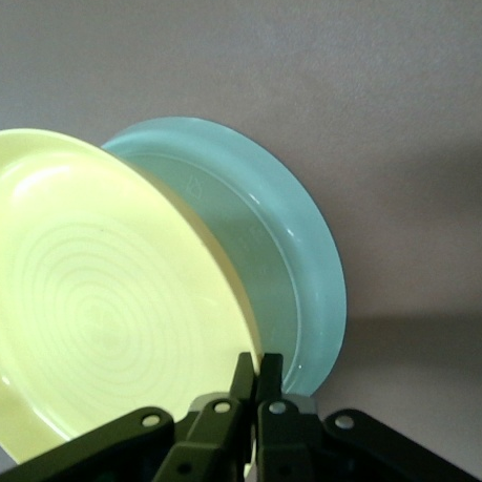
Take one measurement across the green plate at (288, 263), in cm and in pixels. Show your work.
True span ~ 14.5 cm
Edges: (167, 118), (340, 350)
Span in the image = sqrt((340 - 167)**2 + (350 - 118)**2) = 289 px
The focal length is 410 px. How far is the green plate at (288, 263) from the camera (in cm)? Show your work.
Depth = focal length * true span / span in the image = 410 * 14.5 / 289 = 20.6 cm
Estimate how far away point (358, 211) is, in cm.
18.1
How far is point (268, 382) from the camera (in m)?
0.14
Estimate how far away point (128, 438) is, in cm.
10.3
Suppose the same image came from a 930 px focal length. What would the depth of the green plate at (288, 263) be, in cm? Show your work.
Depth = focal length * true span / span in the image = 930 * 14.5 / 289 = 46.7 cm
